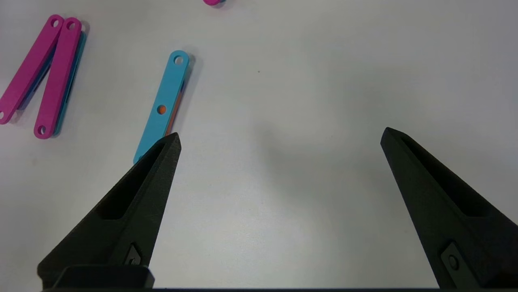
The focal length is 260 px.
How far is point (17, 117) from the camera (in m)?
0.281
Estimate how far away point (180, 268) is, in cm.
23.8
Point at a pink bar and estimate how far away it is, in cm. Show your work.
Position in the image: (71, 29)
Edge pixels: (41, 139), (74, 17)
Apparent size = √((74 − 41)² + (139 − 17)²) = 126 px
Real size ≈ 12.8 cm
Depth = focal length × real size / apparent size = 260 × 12.8 / 126 = 26.4 cm
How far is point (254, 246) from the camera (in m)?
0.231
